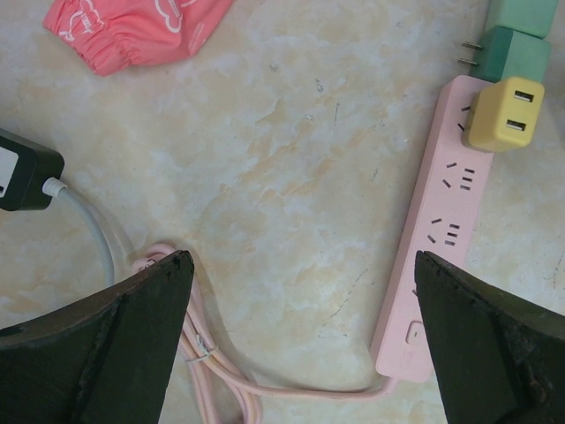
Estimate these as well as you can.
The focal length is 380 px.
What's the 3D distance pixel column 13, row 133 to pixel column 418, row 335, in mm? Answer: 344
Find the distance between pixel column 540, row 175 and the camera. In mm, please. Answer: 296
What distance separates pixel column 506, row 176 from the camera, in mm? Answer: 297
